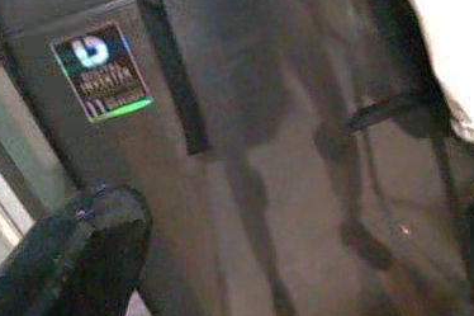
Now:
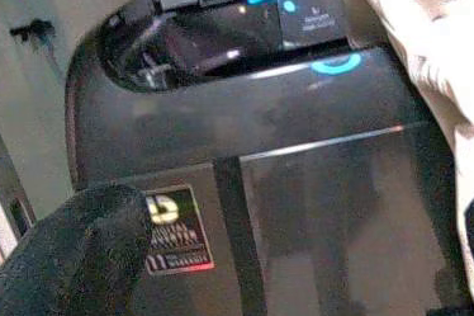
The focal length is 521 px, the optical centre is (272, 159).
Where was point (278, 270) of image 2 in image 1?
[213, 92]
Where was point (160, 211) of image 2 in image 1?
[90, 53]
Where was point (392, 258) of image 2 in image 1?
[312, 64]
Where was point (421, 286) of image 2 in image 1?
[340, 87]
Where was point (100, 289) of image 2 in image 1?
on the gripper
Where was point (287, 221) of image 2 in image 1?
[213, 43]
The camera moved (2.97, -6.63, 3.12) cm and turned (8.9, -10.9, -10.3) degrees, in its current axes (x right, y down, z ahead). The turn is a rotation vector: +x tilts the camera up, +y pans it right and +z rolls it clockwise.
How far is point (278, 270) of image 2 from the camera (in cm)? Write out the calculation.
Same point in image 1: (213, 92)
Lens distortion: small
Without the rotation = (213, 92) rotated by (-8.9, 10.9, 10.3) degrees = (318, 173)
Parallax in y = 173 - 270 = -97 px
Pixels from centre = 173 - 159 = 14 px
Depth = (focal length * move down - pixels from centre * move ahead) / parallax = (521 * (-6.63) - 14 * 3.12) / (-97) = (-3454.23 - 43.68) / (-97) = -3497.91 / (-97) = 36.1 cm
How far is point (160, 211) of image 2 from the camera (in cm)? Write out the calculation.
Same point in image 1: (90, 53)
Lens distortion: small
Without the rotation = (90, 53) rotated by (-8.9, 10.9, 10.3) degrees = (211, 118)
Parallax in y = 118 - 211 = -93 px
Pixels from centre = 118 - 159 = -41 px
Depth = (focal length * move down - pixels from centre * move ahead) / parallax = (521 * (-6.63) - (-41) * 3.12) / (-93) = (-3454.23 - (-127.92)) / (-93) = -3326.31 / (-93) = 35.8 cm
